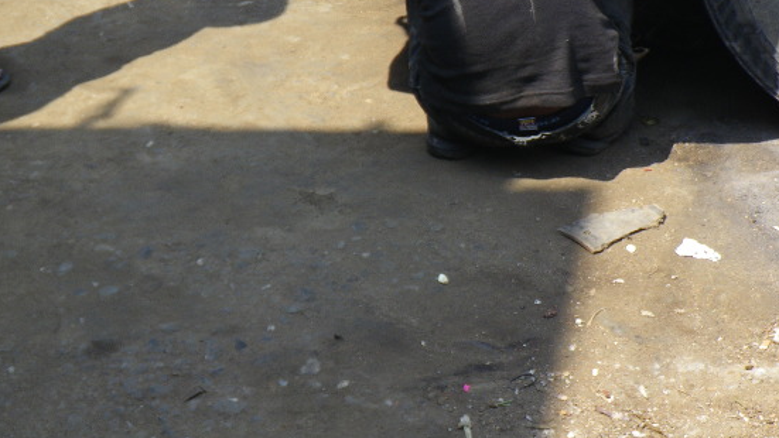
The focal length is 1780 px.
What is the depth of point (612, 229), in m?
2.83
